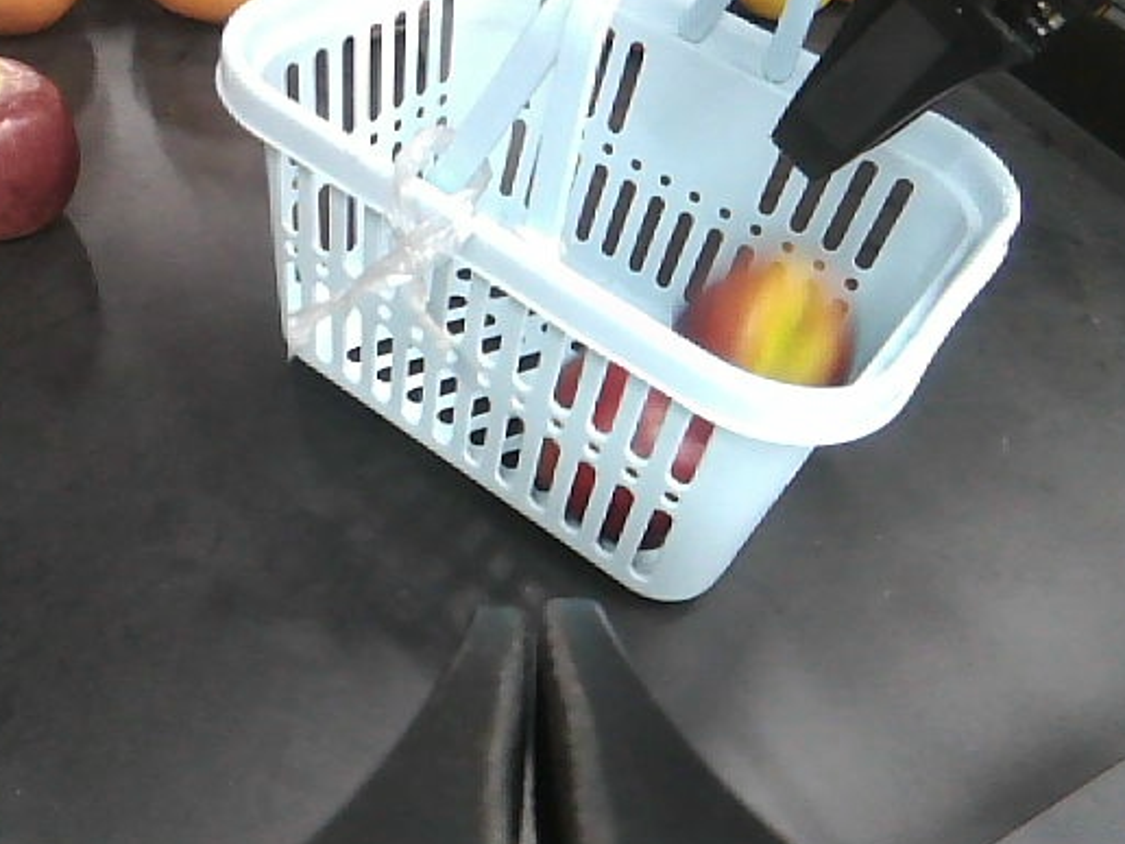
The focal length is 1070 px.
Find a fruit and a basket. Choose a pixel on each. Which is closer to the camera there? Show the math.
Fruit: at (770, 317), depth: about 44.0 cm
Basket: at (528, 262), depth: about 33.7 cm
Depths: 33.7 < 44.0
Closer: basket
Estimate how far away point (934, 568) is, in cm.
47.9
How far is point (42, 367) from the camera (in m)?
0.471
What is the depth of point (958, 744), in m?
0.422
